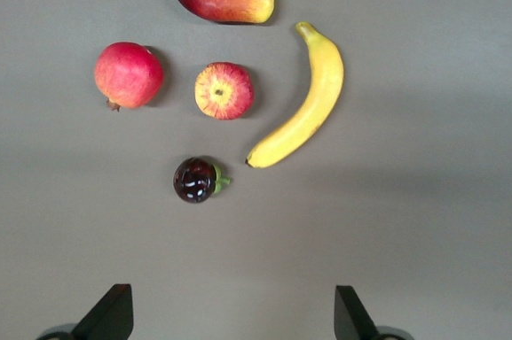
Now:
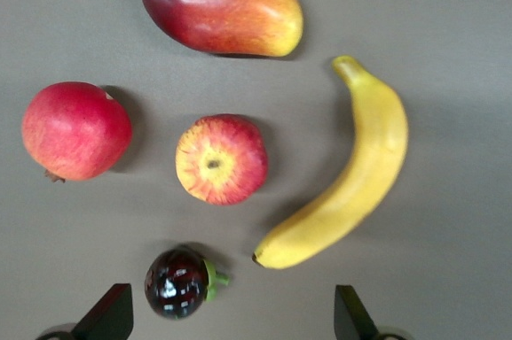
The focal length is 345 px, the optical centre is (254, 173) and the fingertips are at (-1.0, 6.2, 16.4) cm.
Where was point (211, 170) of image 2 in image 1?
[217, 96]
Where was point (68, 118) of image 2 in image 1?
[127, 63]
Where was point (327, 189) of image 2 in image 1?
[294, 112]
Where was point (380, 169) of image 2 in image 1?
[326, 95]
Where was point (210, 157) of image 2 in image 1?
[217, 87]
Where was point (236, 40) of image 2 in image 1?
[232, 12]
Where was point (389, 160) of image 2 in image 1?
[332, 89]
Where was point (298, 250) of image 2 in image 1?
[275, 153]
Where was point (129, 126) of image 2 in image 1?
[161, 72]
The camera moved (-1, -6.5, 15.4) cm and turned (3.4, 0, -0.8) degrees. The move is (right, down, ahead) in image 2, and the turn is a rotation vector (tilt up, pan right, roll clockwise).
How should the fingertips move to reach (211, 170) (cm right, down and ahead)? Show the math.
In image 1: (217, 96)
Lens distortion: small
Corrected for the turn = (217, 96) rotated by (-3.4, 0, 0.8) degrees = (218, 117)
Shift in y = 117 - 170 = -53 px
Pixels from centre = 117 - 173 = -56 px
Depth = (focal length · move down - pixels from centre · move ahead) / shift = (345 · (-6.5) - (-56) · 15.4) / (-53) = (-2242.5 - (-862.4)) / (-53) = -1380.1 / (-53) = 26.0 cm
Right of the camera = (x - centre x) · depth / focal length = (211 - 254) · 26.0 / 345 = -3.2 cm
Down from the camera = (y - centre y) · depth / focal length = (170 - 173) · 26.0 / 345 = -0.2 cm
From the fingertips = (right, down, depth) - fingertips = (-3.2, -0.2, 26.0) - (-1.0, 6.2, 16.4) = (-2.2, -6.4, 9.6) cm
If I closed now, would that point be between the fingertips? no
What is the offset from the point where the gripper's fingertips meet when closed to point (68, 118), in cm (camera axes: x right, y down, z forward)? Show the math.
In image 1: (127, 63)
Lens distortion: small
Corrected for the turn = (127, 63) rotated by (-3.4, 0, 0.8) degrees = (131, 83)
Shift in x = 131 - 68 = 63 px
Pixels from centre = 131 - 254 = -123 px
Depth = (focal length · move right - pixels from centre · move ahead) / shift = (345 · (-1) - (-123) · 15.4) / 63 = (-345 - (-1894.2)) / 63 = 1549.2 / 63 = 24.6 cm
Right of the camera ≈ -13.4 cm
Down from the camera ≈ -4.0 cm
From the fingertips = (right, down, depth) - fingertips = (-13.4, -4.0, 24.6) - (-1.0, 6.2, 16.4) = (-12.4, -10.2, 8.2) cm
If I closed now, would that point be between the fingertips? no
